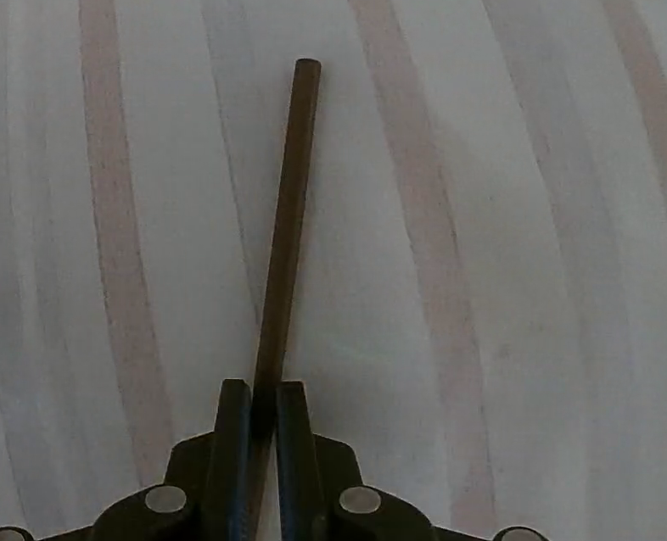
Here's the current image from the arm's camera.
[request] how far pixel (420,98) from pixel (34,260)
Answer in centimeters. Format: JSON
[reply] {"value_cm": 12.2}
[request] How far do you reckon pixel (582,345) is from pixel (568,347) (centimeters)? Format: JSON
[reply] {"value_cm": 0.4}
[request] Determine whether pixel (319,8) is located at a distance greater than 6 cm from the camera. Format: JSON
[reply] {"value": true}
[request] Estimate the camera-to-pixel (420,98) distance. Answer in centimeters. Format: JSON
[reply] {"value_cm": 13.7}
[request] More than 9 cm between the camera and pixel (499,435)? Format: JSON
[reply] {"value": true}
